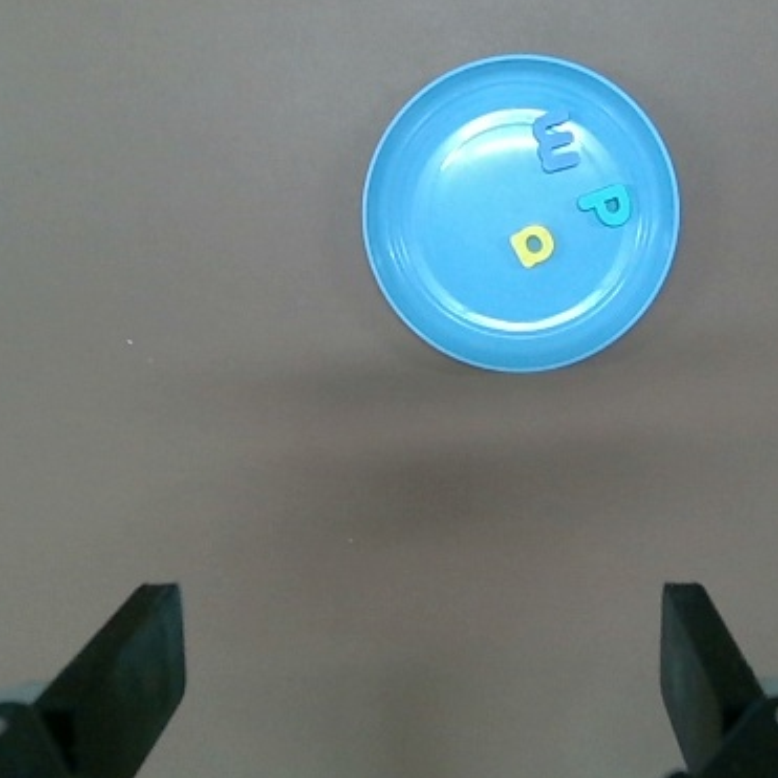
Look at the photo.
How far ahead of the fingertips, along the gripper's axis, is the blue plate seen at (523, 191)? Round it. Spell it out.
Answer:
fifteen inches
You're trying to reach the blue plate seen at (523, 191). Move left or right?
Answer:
right
